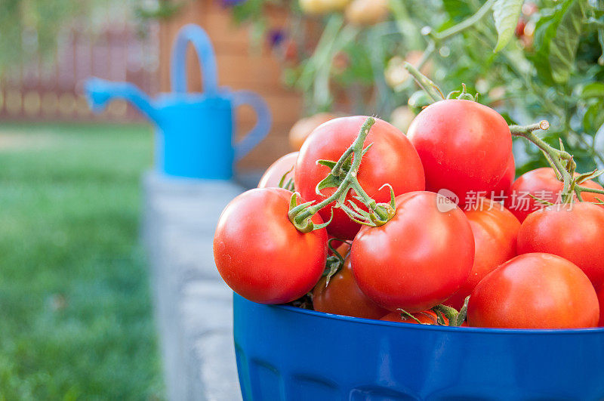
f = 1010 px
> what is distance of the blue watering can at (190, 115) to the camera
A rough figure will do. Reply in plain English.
Estimated at 84 in.
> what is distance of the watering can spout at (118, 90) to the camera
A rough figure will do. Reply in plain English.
Estimated at 79 in.
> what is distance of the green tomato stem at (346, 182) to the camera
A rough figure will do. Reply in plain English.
Estimated at 22 in.
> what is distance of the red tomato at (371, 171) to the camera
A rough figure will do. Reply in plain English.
Estimated at 23 in.
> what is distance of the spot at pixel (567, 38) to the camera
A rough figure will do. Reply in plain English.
Estimated at 31 in.
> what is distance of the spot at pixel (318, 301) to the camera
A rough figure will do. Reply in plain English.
Estimated at 24 in.
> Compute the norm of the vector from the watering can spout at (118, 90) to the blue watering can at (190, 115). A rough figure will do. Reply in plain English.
Looks like 8 in.
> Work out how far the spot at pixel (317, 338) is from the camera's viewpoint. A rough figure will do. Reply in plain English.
The spot at pixel (317, 338) sits about 22 in away.
